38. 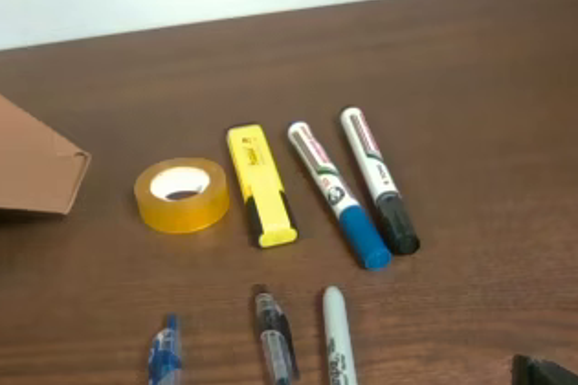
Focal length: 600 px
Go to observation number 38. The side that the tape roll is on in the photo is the left.
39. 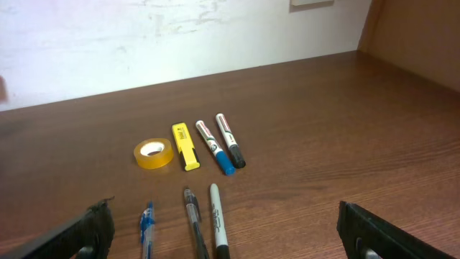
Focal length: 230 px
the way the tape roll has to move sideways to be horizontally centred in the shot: right.
